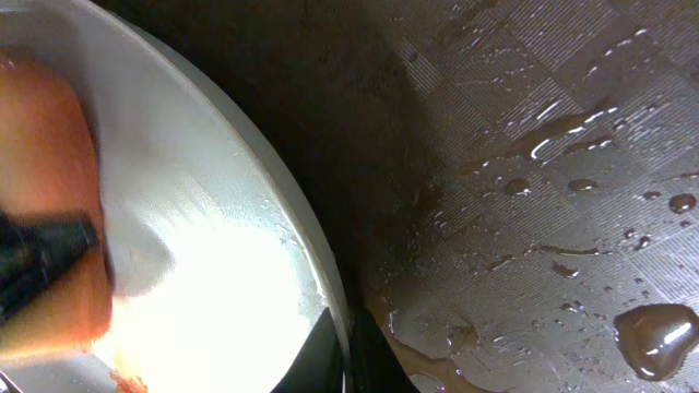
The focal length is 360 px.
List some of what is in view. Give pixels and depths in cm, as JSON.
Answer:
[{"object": "plate", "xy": [197, 218], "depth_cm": 10.8}]

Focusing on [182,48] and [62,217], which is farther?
[62,217]

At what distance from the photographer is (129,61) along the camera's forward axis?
94mm

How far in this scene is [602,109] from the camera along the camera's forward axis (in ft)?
0.20

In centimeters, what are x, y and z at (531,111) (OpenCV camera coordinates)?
(3.4, -1.5, 6.4)

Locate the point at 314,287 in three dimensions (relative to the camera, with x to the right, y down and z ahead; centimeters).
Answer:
(-0.9, 2.7, 10.2)

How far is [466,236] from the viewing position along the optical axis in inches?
3.11

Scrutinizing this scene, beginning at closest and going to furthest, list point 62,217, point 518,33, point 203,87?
point 518,33 → point 203,87 → point 62,217

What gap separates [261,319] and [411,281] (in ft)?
0.18

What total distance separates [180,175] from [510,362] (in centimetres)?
10.3

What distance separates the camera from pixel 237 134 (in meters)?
0.08

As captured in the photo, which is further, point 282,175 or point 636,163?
point 282,175

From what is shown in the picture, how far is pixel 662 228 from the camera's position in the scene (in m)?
0.06

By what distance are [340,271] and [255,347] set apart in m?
0.05

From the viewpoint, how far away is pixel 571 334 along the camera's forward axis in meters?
0.08

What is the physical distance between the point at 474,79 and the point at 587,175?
0.091ft

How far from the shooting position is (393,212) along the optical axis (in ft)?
0.27

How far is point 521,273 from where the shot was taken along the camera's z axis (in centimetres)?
7.8
